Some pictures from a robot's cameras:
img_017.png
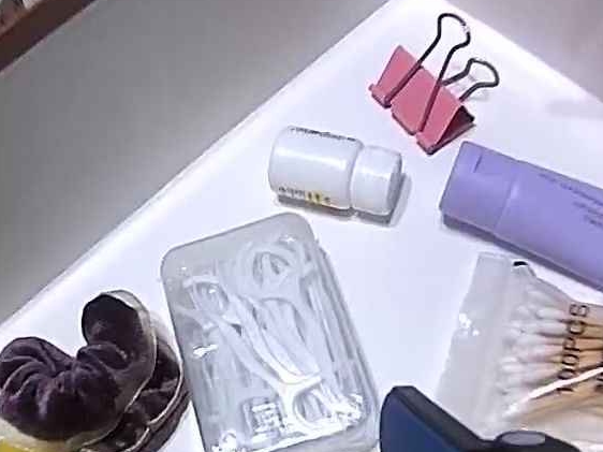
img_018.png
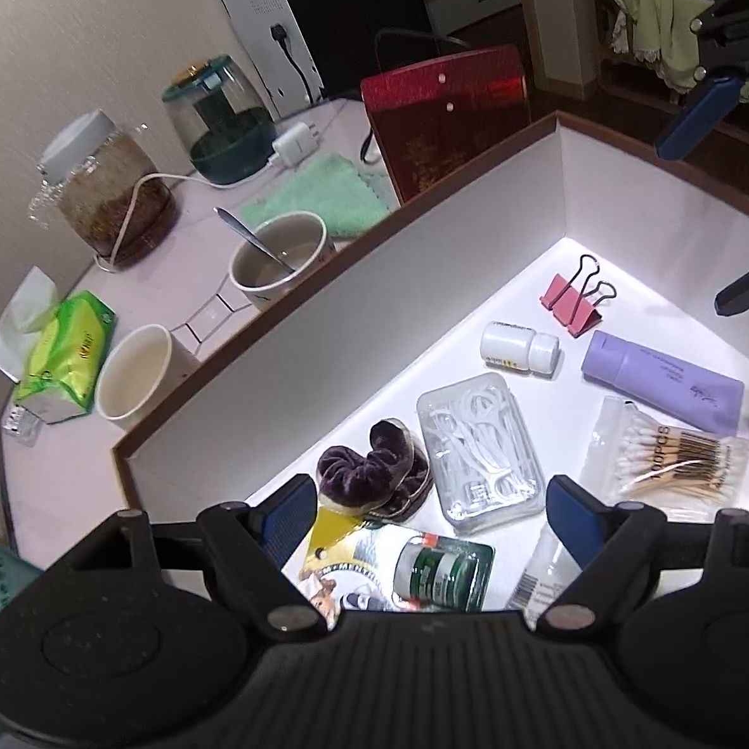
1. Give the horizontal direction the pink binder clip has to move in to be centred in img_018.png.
Left
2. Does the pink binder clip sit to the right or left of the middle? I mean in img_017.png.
Right
